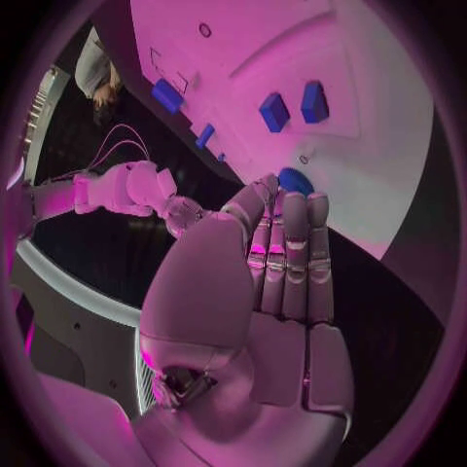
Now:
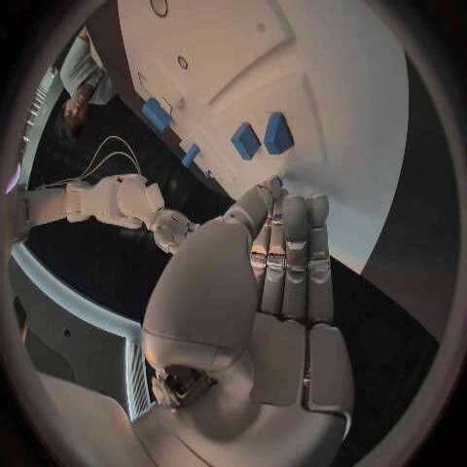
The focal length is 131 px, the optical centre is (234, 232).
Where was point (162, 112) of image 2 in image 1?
[174, 92]
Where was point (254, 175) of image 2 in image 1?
[276, 154]
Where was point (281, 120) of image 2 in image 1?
[319, 87]
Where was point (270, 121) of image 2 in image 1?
[308, 87]
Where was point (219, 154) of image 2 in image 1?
[237, 133]
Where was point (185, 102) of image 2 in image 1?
[201, 78]
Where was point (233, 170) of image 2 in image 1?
[252, 150]
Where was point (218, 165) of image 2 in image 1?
[234, 147]
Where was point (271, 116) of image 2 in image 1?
[308, 83]
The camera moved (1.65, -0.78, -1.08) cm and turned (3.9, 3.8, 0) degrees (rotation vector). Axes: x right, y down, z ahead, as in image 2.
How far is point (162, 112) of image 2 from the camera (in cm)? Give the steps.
In image 1: (174, 92)
Lens distortion: too large to triangulate
Estimated depth ≈ 18.8 cm
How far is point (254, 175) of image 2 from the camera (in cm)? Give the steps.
In image 1: (276, 154)
Lens distortion: too large to triangulate
Estimated depth ≈ 17.4 cm
